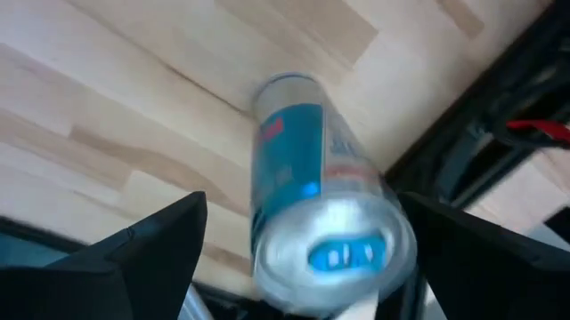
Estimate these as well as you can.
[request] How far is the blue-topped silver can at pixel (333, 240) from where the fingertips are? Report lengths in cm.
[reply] approx. 2.2 cm
